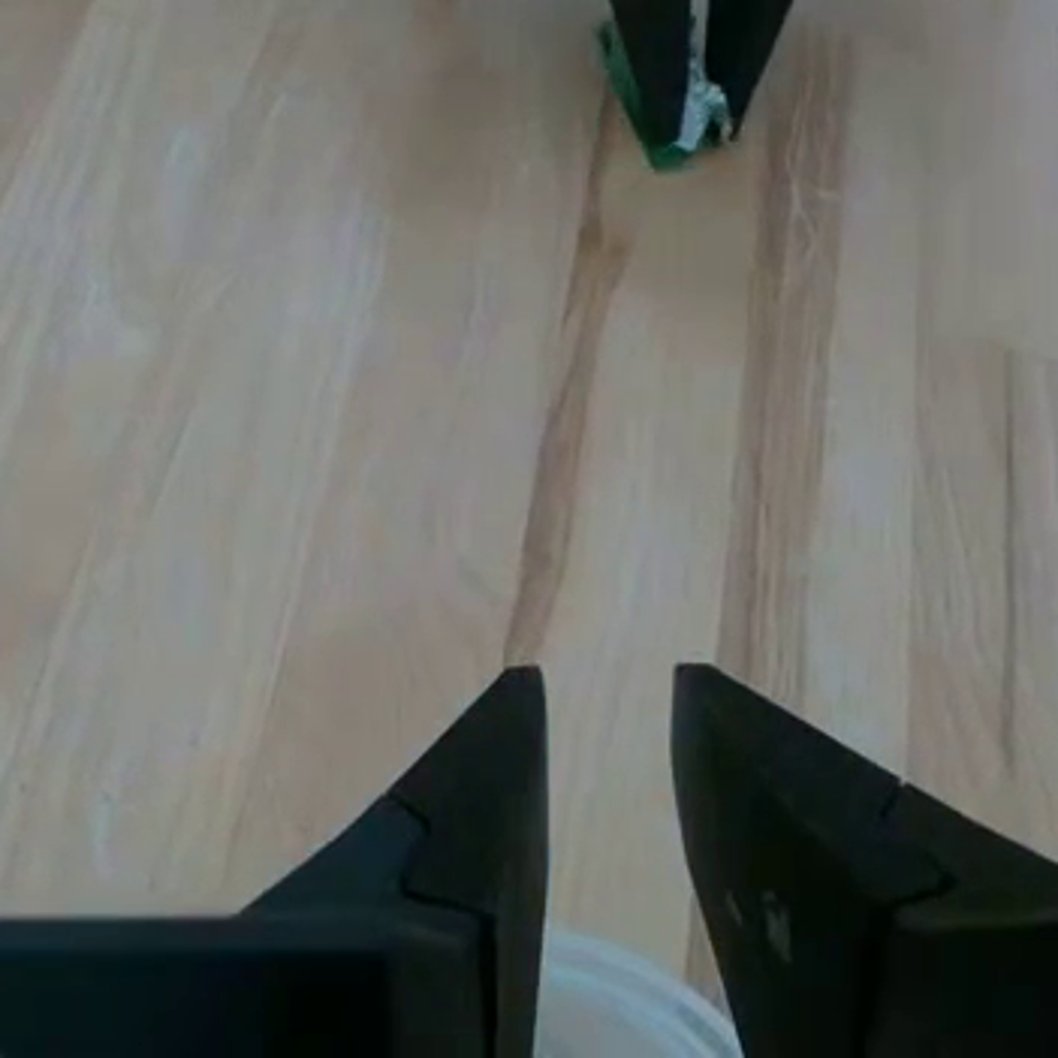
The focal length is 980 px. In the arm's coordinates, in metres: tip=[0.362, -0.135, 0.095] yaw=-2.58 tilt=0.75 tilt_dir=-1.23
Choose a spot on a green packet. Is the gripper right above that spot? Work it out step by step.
Green packet: at (667, 152)
Spot straight below the gripper: (469, 793)
Gap right in the image ~ 0.050 m
Gap up in the image ~ 0.168 m
Image right, in the arm's axes = (cos(yaw), sin(yaw)) = (cos(-2.58), sin(-2.58)) = (-0.846, -0.533)
Image up, in the arm's axes = (-sin(yaw), cos(yaw)) = (0.533, -0.846)
Move = gap right * image right + gap up * image up = 0.050 * (-0.846, -0.533) + 0.168 * (0.533, -0.846) = (0.047, -0.169) m
Goal = tip + move = (0.362, -0.135) + (0.047, -0.169) = (0.409, -0.304) m
Length of the move = sqrt(0.047**2 + (-0.169)**2) = 0.175 m
Lined up (within 0.02 m)? 0.175 >= 0.02, so no
